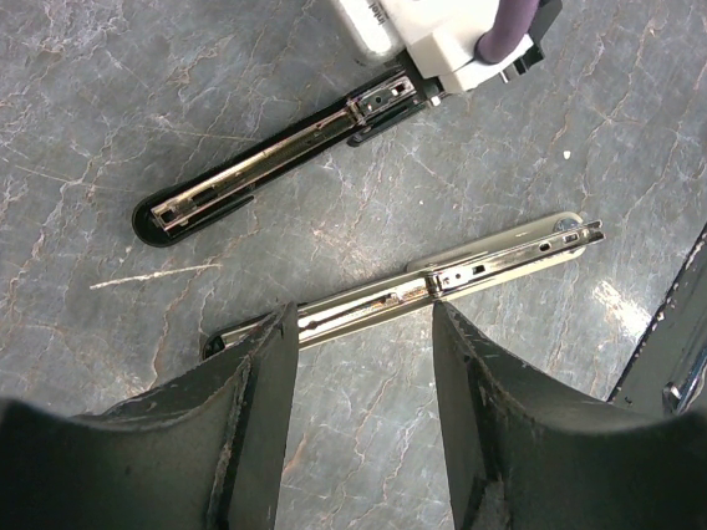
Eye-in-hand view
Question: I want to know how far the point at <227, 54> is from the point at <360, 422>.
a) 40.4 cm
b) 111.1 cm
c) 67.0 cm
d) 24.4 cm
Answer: d

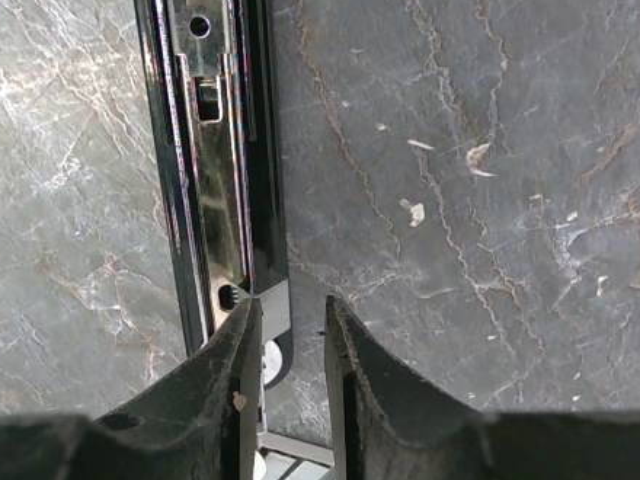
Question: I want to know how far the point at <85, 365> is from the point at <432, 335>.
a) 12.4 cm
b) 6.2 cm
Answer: a

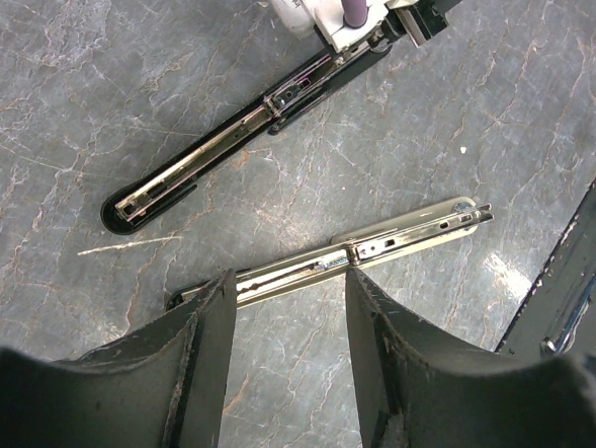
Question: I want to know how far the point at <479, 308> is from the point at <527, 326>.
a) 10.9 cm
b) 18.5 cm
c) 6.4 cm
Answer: c

